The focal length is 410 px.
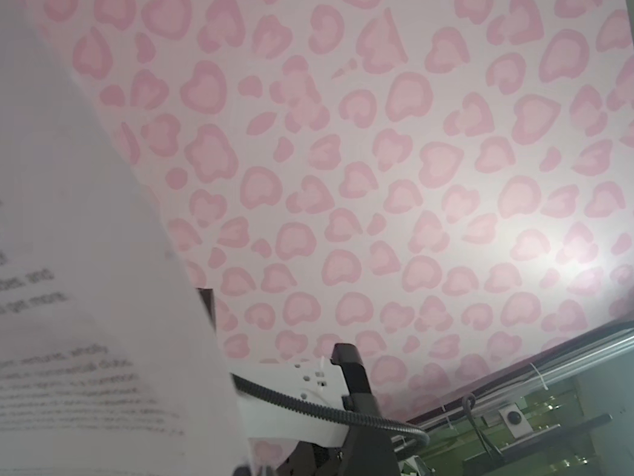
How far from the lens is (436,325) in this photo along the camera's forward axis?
816 mm

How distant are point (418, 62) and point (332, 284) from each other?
14.29 inches

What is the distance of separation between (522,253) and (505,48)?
0.324 meters

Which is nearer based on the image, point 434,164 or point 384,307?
point 434,164

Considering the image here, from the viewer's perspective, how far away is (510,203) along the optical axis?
756 millimetres

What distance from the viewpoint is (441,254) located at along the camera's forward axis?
30.32 inches

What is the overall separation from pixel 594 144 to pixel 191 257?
2.260ft

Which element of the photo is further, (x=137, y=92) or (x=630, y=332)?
(x=630, y=332)

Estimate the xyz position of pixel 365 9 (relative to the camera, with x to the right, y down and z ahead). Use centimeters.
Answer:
(6.3, -30.5, 61.5)

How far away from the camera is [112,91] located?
58.8 cm

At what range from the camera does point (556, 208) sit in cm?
77.0

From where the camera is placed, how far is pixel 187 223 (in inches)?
26.73

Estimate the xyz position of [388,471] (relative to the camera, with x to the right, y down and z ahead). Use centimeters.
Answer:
(5.8, 18.6, 35.3)

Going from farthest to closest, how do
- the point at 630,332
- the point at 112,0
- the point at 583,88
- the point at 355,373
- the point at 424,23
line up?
the point at 630,332, the point at 583,88, the point at 424,23, the point at 112,0, the point at 355,373

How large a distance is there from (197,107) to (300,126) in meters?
0.162

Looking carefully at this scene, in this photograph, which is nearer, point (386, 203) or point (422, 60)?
point (422, 60)

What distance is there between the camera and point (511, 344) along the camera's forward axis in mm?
845

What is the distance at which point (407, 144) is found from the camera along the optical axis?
27.33 inches

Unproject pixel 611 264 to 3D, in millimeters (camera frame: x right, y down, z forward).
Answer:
(510, 47, 813)

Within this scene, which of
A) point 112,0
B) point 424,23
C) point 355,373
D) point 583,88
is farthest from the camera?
point 583,88

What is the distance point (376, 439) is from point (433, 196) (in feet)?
1.543

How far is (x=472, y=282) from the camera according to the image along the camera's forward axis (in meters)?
0.796

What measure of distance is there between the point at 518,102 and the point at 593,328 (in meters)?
0.434
